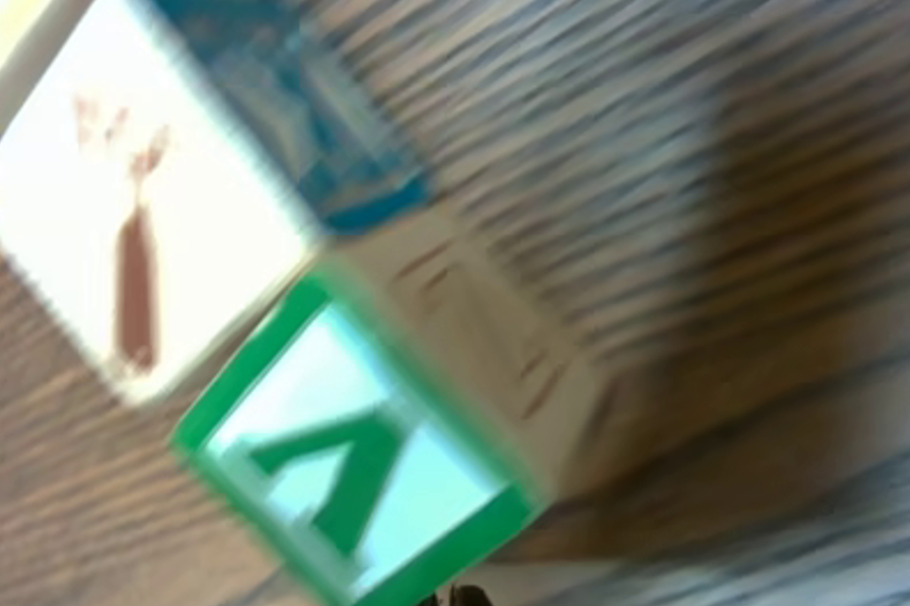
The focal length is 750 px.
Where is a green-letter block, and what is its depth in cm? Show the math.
Location: (342, 448)
Edges: (242, 350), (462, 570)
Size in pixels = sqrt((462 - 242)^2 + (570 - 350)^2) = 311 px
Actual size ≈ 3.0 cm
Distance = focal length * actual size / size in pixels = 750 * 3.0 / 311 = 7.2 cm
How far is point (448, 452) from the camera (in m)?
0.068
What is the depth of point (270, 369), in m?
0.072
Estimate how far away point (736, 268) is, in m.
0.083
